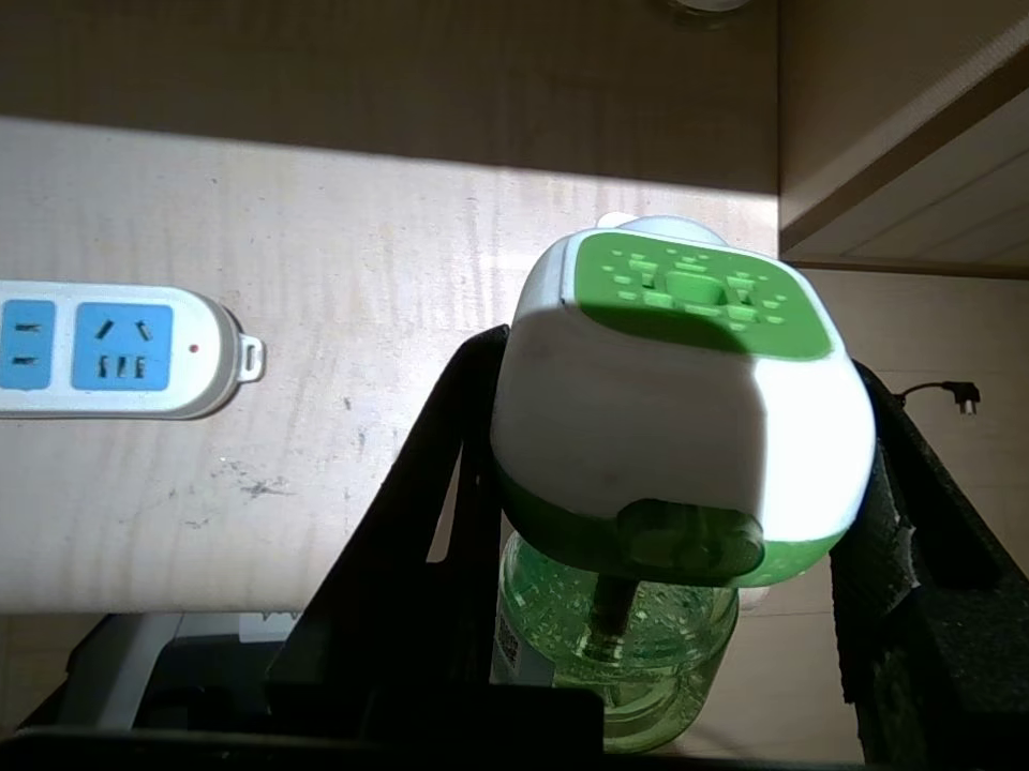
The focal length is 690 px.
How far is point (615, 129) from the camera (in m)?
0.348
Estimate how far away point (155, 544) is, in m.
0.288
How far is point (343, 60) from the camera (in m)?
0.324
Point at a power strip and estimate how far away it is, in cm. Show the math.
Pixel: (34, 349)
Edges: (86, 416), (89, 284)
Size in the image = √((89 - 86)² + (416 - 284)²) = 132 px
Physical size ≈ 5.3 cm
Depth = focal length · physical size / size in the image = 690 · 5.3 / 132 = 27.7 cm
